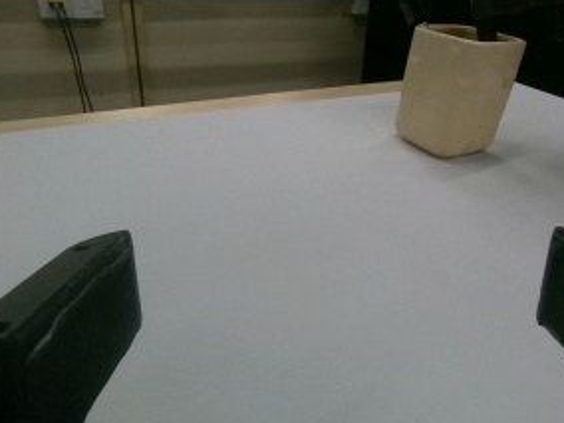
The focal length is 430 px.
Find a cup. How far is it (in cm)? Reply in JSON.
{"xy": [461, 72], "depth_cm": 36.9}
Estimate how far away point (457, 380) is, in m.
0.20
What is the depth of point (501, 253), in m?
0.29
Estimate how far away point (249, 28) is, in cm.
157.6
